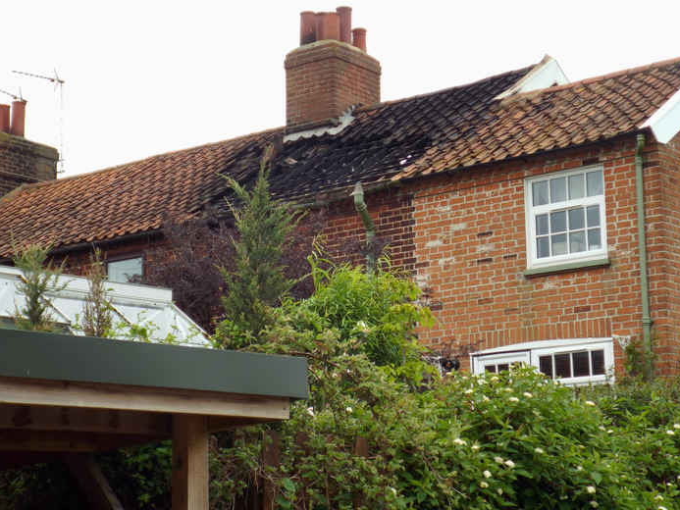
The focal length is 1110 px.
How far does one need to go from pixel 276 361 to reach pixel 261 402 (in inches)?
9.9

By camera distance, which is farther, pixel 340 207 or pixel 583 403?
pixel 340 207

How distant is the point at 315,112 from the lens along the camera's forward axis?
20.5 m

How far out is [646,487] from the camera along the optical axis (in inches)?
376

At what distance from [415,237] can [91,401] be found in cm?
1146

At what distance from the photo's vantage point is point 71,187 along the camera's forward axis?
2498 centimetres

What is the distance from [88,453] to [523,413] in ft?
11.4

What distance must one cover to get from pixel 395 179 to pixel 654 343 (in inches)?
181

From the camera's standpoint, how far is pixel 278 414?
598cm

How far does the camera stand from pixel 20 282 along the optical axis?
8.71 metres

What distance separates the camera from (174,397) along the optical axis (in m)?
5.56

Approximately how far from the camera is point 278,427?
7.46 m

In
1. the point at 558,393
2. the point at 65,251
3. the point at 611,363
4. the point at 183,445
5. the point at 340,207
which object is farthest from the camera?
the point at 65,251

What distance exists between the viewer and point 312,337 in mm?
8390

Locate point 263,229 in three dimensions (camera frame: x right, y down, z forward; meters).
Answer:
(-0.54, -0.18, 7.90)

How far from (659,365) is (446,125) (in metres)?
5.79

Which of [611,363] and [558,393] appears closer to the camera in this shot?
[558,393]

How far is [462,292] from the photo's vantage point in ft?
51.8

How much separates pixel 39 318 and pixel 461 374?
4.81m

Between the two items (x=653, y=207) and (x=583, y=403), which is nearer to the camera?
(x=583, y=403)

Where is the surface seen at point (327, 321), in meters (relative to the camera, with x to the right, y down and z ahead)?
(-0.11, 0.59, 9.94)

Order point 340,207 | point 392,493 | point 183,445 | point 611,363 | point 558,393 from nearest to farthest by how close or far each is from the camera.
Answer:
1. point 183,445
2. point 392,493
3. point 558,393
4. point 611,363
5. point 340,207

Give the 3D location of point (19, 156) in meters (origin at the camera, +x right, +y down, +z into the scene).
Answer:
(-7.88, -2.42, 27.25)
